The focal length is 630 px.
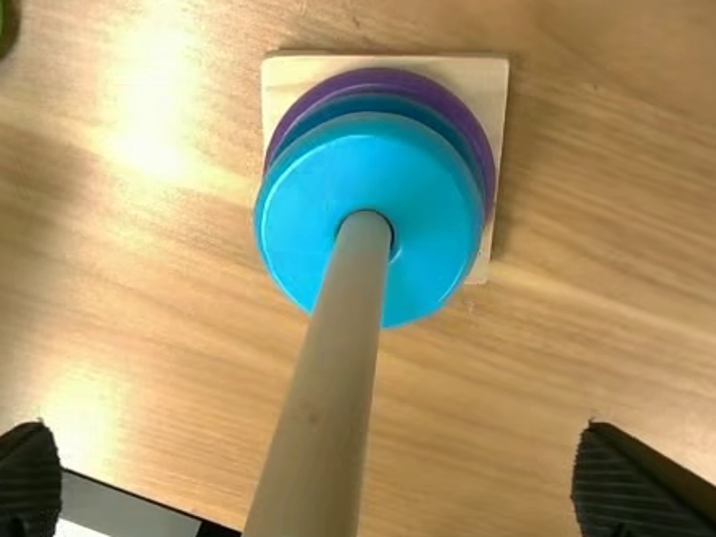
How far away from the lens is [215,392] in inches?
11.58

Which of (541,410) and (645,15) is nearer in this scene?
(645,15)

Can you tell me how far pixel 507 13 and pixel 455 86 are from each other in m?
0.04

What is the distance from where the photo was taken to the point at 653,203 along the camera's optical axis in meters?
0.24

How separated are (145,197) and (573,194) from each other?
170 mm

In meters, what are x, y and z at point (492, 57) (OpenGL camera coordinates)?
(0.044, 0.070, -0.205)

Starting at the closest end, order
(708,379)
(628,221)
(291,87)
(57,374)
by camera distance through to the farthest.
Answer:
1. (291,87)
2. (628,221)
3. (708,379)
4. (57,374)

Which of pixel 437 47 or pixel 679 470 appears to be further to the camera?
pixel 437 47

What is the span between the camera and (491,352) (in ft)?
0.90

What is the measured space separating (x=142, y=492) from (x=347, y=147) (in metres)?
0.25

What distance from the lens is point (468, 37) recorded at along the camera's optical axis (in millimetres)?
220

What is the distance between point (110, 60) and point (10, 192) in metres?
0.08

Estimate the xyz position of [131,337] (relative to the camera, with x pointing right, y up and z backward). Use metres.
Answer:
(-0.105, -0.032, -0.285)

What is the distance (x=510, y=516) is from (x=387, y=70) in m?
0.22

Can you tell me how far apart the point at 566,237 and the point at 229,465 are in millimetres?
192

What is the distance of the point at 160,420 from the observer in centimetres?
30.4

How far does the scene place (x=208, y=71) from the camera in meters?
0.23

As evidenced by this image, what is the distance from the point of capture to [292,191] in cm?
16.6

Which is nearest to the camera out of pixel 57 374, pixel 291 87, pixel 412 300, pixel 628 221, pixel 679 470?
pixel 679 470

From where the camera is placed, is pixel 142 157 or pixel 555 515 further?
pixel 555 515

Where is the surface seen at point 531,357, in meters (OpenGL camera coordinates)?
(0.073, -0.037, -0.274)

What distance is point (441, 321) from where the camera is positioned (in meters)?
0.27

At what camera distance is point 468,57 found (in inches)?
8.07
